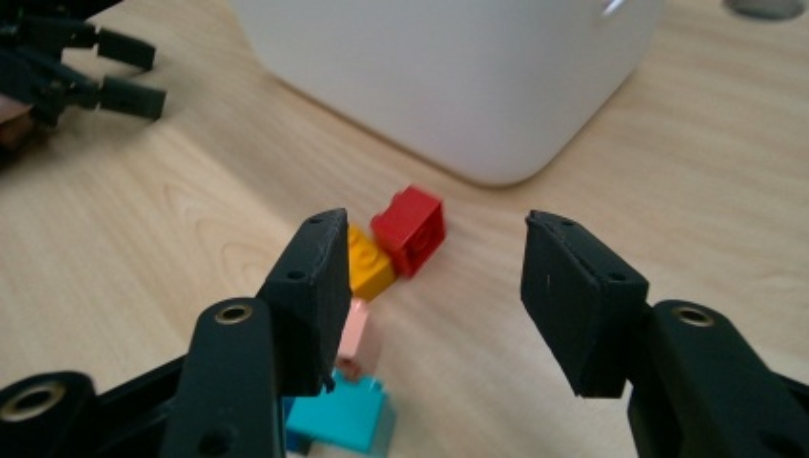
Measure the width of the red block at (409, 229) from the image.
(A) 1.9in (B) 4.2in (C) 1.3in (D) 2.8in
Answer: (C) 1.3in
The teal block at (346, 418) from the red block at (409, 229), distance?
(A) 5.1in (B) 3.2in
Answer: (B) 3.2in
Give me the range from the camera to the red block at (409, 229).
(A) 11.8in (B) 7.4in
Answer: (B) 7.4in
